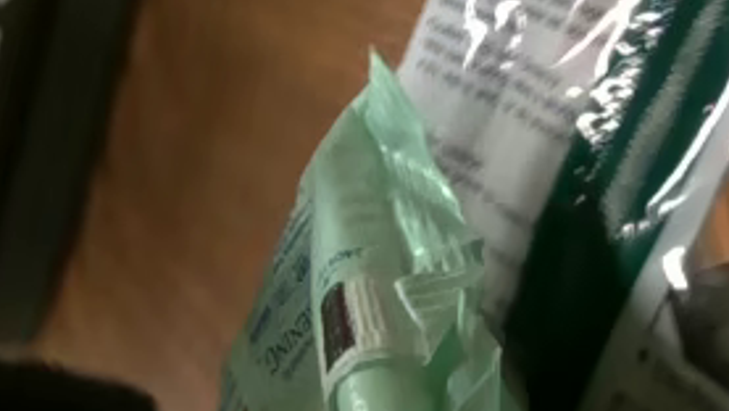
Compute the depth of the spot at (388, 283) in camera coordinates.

It's 96 mm away.

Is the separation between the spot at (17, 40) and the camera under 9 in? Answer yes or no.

No

